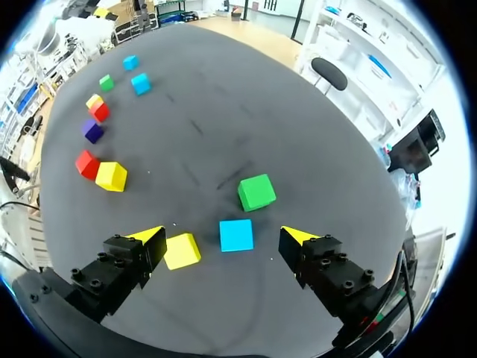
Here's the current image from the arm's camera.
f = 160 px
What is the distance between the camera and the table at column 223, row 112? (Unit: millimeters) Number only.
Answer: 233
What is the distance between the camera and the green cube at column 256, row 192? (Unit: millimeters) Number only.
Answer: 156
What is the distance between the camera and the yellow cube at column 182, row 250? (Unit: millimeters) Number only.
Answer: 130
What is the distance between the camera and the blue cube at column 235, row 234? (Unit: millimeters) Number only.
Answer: 138
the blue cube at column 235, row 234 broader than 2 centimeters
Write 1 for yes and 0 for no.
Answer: 1
